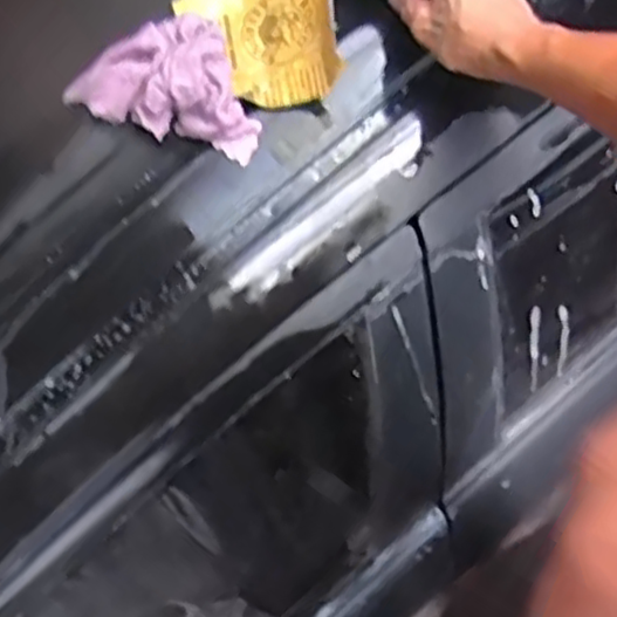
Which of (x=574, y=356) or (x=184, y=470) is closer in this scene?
(x=184, y=470)

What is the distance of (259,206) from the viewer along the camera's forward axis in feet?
2.090

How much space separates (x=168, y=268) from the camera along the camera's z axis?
24.27 inches

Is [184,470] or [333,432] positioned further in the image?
[333,432]

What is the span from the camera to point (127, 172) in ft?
2.049

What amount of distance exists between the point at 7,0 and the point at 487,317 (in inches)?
19.69

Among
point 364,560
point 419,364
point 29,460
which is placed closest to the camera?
point 29,460

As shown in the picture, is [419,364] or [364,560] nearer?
[419,364]

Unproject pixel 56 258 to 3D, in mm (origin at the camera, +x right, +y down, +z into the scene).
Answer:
(-190, -38, 611)

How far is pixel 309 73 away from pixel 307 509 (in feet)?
1.332

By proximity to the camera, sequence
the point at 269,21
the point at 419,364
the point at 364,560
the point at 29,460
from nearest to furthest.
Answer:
the point at 29,460
the point at 269,21
the point at 419,364
the point at 364,560

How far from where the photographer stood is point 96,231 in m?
0.614

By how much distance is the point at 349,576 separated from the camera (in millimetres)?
890

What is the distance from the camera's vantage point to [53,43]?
2.133 ft

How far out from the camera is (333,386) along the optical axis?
69.8cm

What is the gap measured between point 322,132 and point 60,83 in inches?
8.32

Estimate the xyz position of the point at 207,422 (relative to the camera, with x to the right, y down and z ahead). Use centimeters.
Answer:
(-7.9, 8.9, 63.3)

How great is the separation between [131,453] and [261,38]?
0.344 meters

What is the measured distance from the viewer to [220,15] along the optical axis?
2.186ft

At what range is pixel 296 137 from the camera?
2.094ft

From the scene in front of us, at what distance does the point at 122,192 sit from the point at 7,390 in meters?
0.172

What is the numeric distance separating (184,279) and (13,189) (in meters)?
0.153

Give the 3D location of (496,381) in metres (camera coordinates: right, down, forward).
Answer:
(0.193, 0.075, 0.837)
